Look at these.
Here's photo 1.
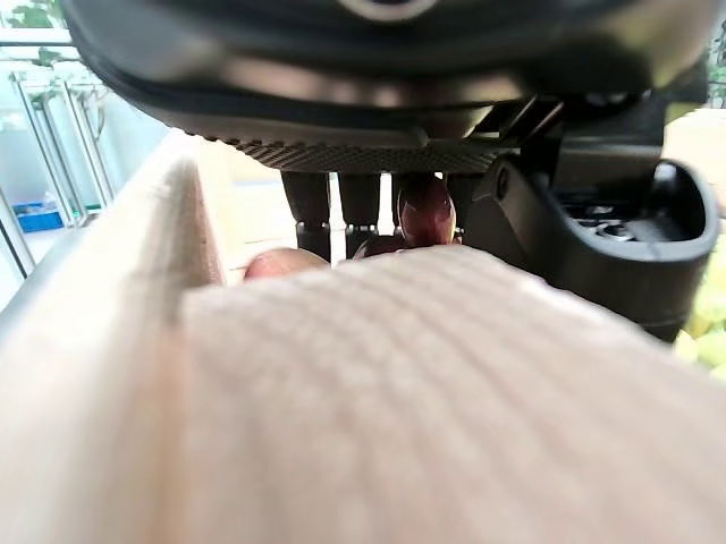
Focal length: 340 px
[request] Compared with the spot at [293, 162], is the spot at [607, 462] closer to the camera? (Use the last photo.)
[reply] yes
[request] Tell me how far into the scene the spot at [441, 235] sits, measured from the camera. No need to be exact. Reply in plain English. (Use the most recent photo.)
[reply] The range from the camera to the spot at [441, 235] is 4 inches.
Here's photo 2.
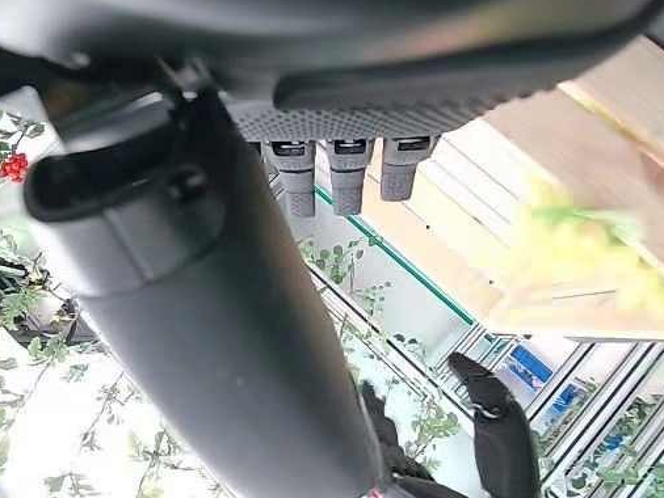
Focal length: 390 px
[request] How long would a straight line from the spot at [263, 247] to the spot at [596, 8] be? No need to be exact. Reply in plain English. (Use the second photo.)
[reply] The real-world distance between the spot at [263, 247] and the spot at [596, 8] is approximately 2 inches.
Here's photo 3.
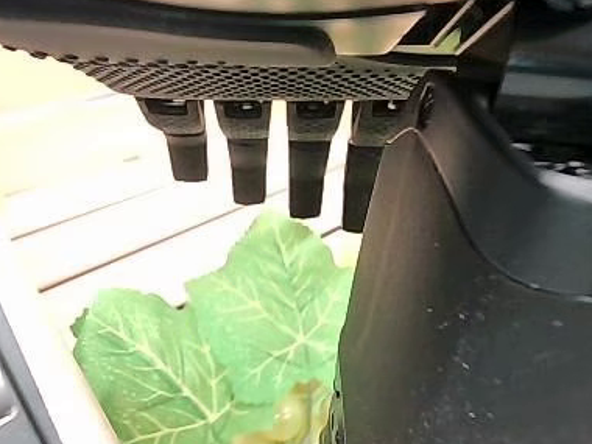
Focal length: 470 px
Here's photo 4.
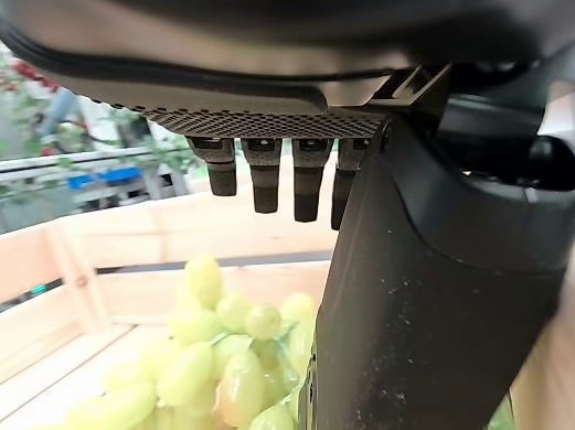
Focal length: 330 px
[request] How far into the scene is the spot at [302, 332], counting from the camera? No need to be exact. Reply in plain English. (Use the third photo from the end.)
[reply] Along the camera's viewing axis, the spot at [302, 332] is 3 inches out.
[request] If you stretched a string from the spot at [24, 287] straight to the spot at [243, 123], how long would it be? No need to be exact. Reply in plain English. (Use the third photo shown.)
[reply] The spot at [24, 287] and the spot at [243, 123] are 3 inches apart.
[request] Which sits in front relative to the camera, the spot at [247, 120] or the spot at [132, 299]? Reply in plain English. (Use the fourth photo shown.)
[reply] Between the spot at [247, 120] and the spot at [132, 299], the one closer to the camera is the spot at [247, 120].
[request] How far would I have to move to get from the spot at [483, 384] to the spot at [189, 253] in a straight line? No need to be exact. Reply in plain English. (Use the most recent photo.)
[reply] The spot at [189, 253] lies at a distance from the spot at [483, 384] of about 12 inches.
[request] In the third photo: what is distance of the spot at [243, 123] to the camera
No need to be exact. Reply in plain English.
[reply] The range from the camera to the spot at [243, 123] is 5 inches.
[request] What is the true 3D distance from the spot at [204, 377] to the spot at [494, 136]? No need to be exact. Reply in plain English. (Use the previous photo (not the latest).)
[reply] Measured point to point, the spot at [204, 377] and the spot at [494, 136] are 5 inches apart.
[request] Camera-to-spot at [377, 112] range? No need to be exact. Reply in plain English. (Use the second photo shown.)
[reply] The estimated depth of the spot at [377, 112] from the camera is 3 inches.
